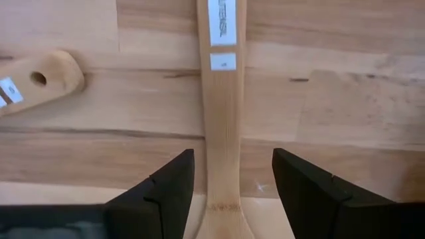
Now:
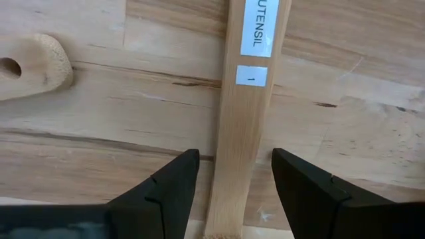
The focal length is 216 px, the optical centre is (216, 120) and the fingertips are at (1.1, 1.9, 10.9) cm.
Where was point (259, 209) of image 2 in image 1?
[254, 181]
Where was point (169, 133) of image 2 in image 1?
[166, 119]
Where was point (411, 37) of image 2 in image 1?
[365, 12]
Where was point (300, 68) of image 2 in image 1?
[269, 50]
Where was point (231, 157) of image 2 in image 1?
[218, 137]
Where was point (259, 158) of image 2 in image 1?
[246, 134]
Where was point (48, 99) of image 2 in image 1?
[68, 100]
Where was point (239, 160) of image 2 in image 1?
[226, 138]
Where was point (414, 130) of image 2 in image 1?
[388, 94]
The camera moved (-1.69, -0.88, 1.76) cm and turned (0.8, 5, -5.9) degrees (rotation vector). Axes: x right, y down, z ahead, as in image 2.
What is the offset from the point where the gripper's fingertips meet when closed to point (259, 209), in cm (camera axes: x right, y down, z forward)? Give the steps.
In image 1: (254, 181)
Lens distortion: small
Without the rotation = (254, 181) rotated by (-0.8, -5, 5.9) degrees = (228, 186)
Disparity in x = 228 - 259 = -31 px
Pixels from centre = 228 - 216 = 12 px
Depth = (focal length * move right - pixels from centre * move ahead) / disparity = (216 * (-1.69) - 12 * 1.76) / (-31) = (-365.04 - 21.12) / (-31) = -386.16 / (-31) = 12.5 cm
Right of the camera = (x - centre x) * depth / focal length = (259 - 216) * 12.5 / 216 = 2.5 cm
Down from the camera = (y - centre y) * depth / focal length = (209 - 120) * 12.5 / 216 = 5.2 cm
From the fingertips = (right, down, depth) - fingertips = (2.5, 5.2, 12.5) - (1.1, 1.9, 10.9) = (1.4, 3.3, 1.6) cm
Between the fingers? no
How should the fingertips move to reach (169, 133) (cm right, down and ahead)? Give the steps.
In image 1: (166, 119)
Lens distortion: small
Without the rotation = (166, 119) rotated by (-0.8, -5, 5.9) degrees = (146, 116)
Disparity in x = 146 - 169 = -23 px
Pixels from centre = 146 - 216 = -70 px
Depth = (focal length * move right - pixels from centre * move ahead) / disparity = (216 * (-1.69) - (-70) * 1.76) / (-23) = (-365.04 - (-123.2)) / (-23) = -241.84 / (-23) = 10.5 cm
Right of the camera = (x - centre x) * depth / focal length = (169 - 216) * 10.5 / 216 = -2.3 cm
Down from the camera = (y - centre y) * depth / focal length = (133 - 120) * 10.5 / 216 = 0.6 cm
From the fingertips = (right, down, depth) - fingertips = (-2.3, 0.6, 10.5) - (1.1, 1.9, 10.9) = (-3.4, -1.3, -0.4) cm
Between the fingers? maybe
